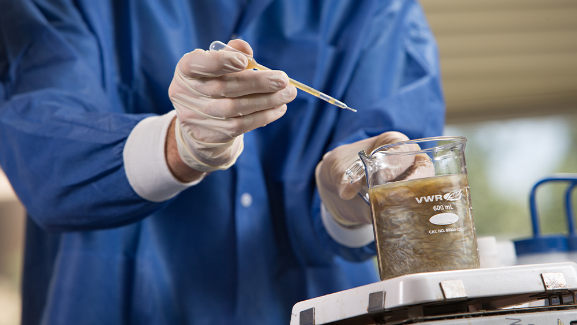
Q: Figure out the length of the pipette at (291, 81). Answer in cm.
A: 15.2 centimeters
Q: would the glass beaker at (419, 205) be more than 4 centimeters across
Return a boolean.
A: true
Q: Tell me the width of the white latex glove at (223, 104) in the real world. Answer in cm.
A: 9.7 centimeters
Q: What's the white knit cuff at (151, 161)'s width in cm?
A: 8.6 centimeters
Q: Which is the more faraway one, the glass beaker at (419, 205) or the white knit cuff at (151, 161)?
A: the white knit cuff
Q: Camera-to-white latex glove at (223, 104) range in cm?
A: 64.2 centimeters
